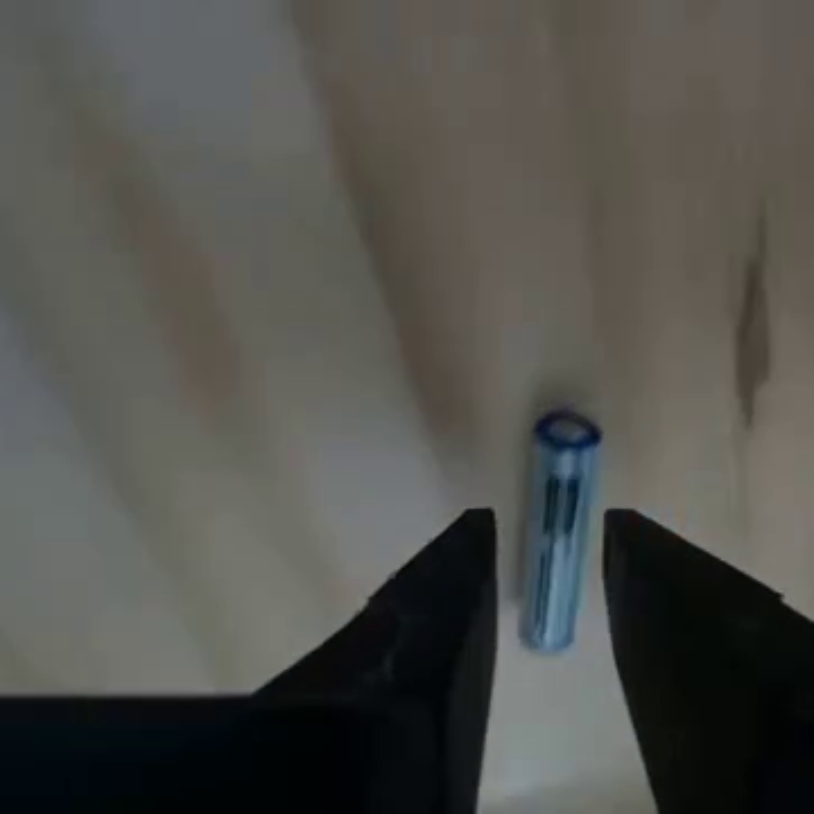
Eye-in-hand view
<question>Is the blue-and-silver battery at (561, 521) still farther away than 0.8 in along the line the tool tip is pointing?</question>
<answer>No</answer>
